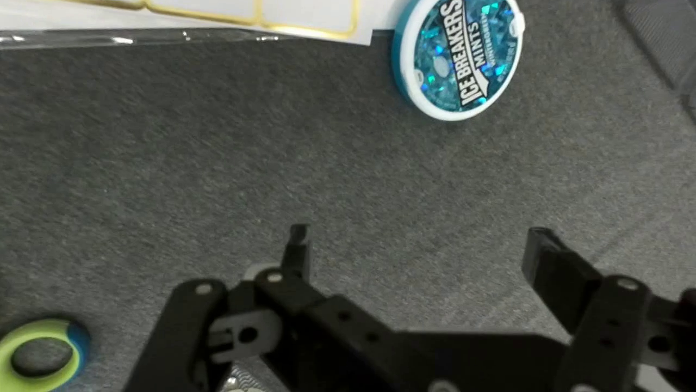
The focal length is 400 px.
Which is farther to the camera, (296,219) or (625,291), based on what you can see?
(296,219)

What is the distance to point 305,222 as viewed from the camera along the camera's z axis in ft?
0.821

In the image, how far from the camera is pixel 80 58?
0.184m

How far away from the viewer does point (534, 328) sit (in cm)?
36.6

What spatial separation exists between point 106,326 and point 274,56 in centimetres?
18.0

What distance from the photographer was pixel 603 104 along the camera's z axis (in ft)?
0.989

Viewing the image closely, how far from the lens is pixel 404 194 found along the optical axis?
26.8cm

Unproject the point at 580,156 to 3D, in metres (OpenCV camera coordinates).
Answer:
(0.182, -0.032, 0.312)

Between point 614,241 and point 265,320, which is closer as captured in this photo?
point 265,320

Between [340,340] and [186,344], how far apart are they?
3.4 centimetres

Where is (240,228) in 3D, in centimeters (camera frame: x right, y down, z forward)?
(-6.4, 1.8, 23.7)

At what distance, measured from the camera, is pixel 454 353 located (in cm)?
8.6

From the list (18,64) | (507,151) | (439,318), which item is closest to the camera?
(18,64)

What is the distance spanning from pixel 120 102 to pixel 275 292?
145 millimetres

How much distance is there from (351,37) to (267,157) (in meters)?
0.082

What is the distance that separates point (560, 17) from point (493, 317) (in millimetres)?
235

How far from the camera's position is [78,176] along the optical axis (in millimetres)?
199

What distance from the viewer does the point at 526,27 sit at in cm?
25.7

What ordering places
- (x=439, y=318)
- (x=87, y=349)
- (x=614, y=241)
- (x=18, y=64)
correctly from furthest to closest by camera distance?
1. (x=614, y=241)
2. (x=439, y=318)
3. (x=87, y=349)
4. (x=18, y=64)

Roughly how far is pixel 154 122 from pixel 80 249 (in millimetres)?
79

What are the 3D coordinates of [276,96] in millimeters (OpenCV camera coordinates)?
(-39, -56, 218)

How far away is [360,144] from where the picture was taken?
0.245 metres

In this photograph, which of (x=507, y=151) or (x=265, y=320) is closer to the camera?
(x=265, y=320)
